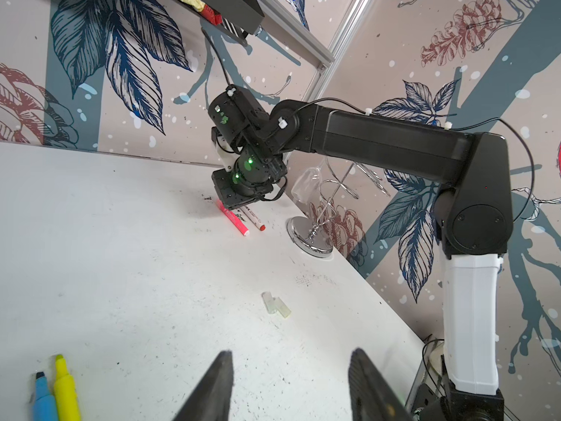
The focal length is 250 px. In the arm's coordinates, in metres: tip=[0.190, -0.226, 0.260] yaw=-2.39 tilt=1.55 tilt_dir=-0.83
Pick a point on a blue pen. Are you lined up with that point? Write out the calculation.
Blue pen: pixel (45, 412)
Spot straight below the gripper: below the image
Error right in the image ≈ -0.108 m
Error up in the image ≈ 0.061 m
Image right, in the arm's axes = (cos(yaw), sin(yaw)) = (cos(-2.39), sin(-2.39)) = (-0.731, -0.683)
Image up, in the arm's axes = (-sin(yaw), cos(yaw)) = (0.683, -0.731)
Move = error right × image right + error up × image up = -0.108 × (-0.731, -0.683) + 0.061 × (0.683, -0.731) = (0.121, 0.029) m
New position = tip + move = (0.190, -0.226) + (0.121, 0.029) = (0.311, -0.197) m
Distance to move = √(0.121² + 0.029²) = 0.124 m
Lined up (within 0.02 m)? 0.124 ≥ 0.02, so no
